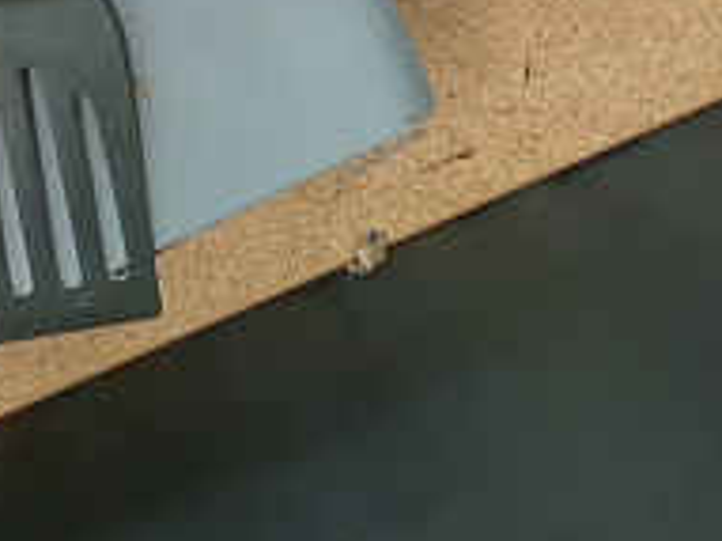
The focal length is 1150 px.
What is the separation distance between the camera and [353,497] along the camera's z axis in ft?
1.41

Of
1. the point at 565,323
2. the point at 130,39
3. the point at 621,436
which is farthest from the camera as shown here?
the point at 565,323

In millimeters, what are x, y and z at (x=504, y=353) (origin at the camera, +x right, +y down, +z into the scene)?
(58, 34, 469)

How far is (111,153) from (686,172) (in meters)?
0.34

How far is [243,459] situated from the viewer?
473 mm

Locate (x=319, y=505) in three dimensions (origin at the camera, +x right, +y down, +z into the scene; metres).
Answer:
(-0.015, 0.087, 0.432)

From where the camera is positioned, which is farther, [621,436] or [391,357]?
[391,357]

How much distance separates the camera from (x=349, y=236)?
57.4 centimetres

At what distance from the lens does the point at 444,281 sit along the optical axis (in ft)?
1.75

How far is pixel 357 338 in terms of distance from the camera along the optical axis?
1.703ft

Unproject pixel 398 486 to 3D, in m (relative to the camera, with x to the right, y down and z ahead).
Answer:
(0.014, 0.079, 0.426)

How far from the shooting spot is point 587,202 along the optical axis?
0.55 m

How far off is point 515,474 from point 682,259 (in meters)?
0.13

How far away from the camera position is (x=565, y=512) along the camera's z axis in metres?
0.38

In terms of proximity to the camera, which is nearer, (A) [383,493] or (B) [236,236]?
(A) [383,493]

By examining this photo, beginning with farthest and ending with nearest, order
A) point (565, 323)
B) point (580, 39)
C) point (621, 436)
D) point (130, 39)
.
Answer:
point (580, 39) → point (565, 323) → point (621, 436) → point (130, 39)

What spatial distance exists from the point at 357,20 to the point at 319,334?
0.27 m

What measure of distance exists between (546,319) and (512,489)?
0.10m

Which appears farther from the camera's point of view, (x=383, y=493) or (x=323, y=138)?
(x=383, y=493)

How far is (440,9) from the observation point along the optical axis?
536mm

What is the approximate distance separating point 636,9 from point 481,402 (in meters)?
0.22

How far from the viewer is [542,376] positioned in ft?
1.47

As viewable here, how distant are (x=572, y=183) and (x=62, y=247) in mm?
333
